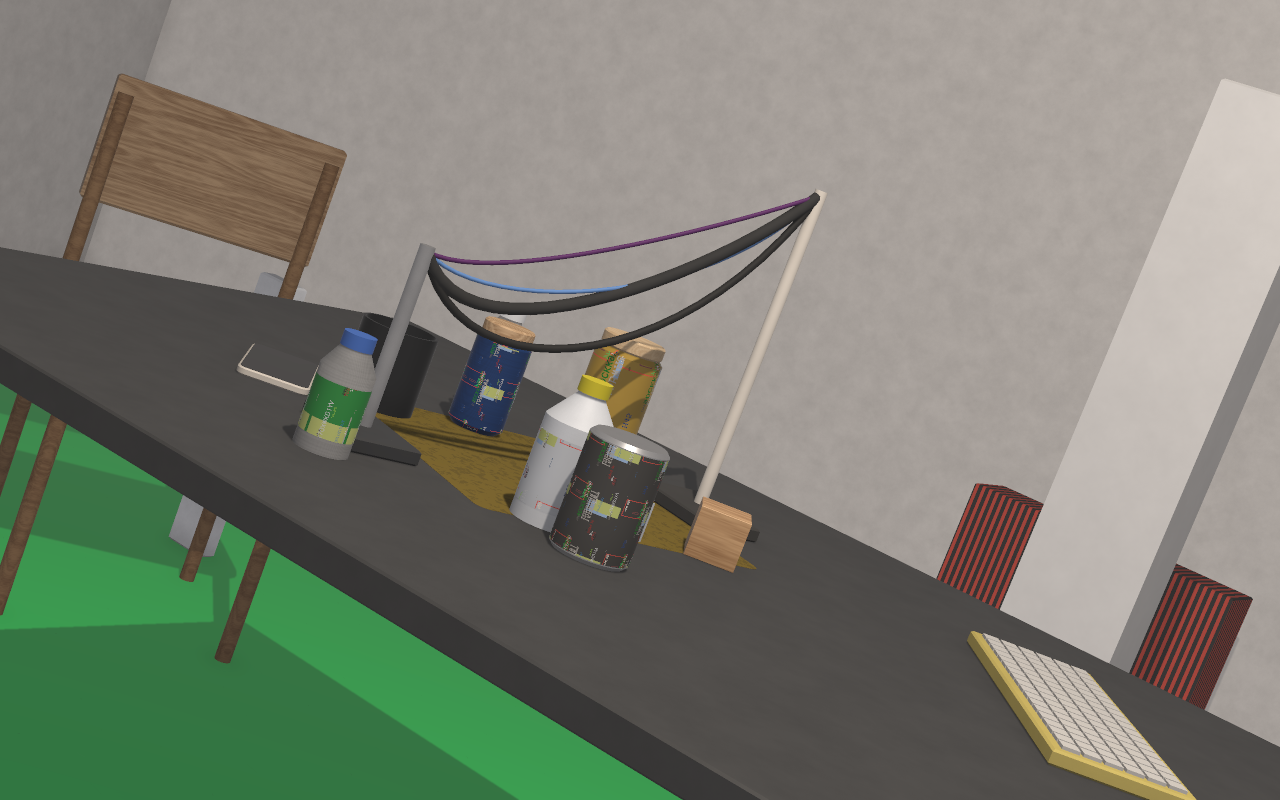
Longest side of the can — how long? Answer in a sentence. The true length of the can, not its pixel size, is 0.4ft.
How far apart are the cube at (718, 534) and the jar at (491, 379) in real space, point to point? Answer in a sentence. Measured in 3D, the distance from the cube at (718, 534) to the jar at (491, 379) is 1.1ft.
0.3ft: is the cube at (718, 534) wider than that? no
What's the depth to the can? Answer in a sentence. Along the camera's viewing axis, the can is 5.1ft out.
